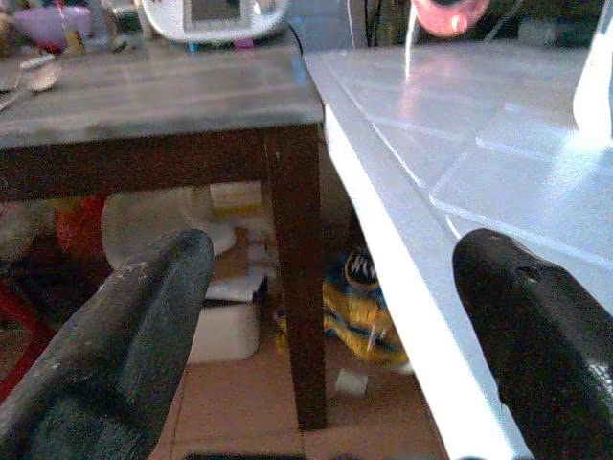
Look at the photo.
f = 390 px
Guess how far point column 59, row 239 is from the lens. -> Around 1.000m.
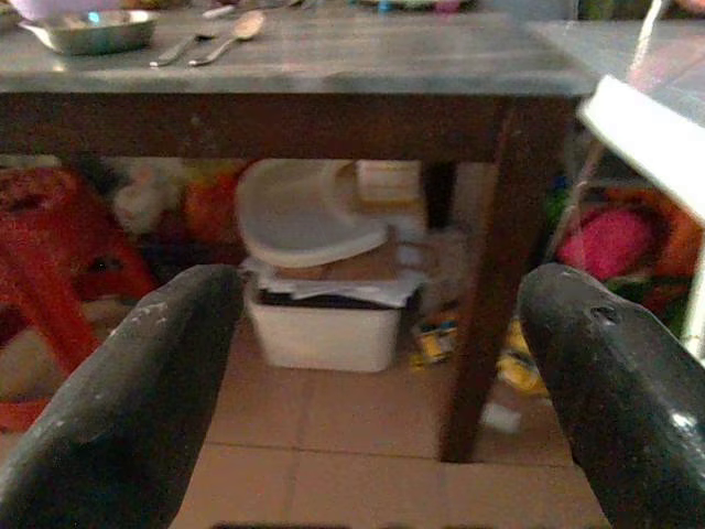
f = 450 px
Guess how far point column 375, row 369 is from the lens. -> Around 1.023m.
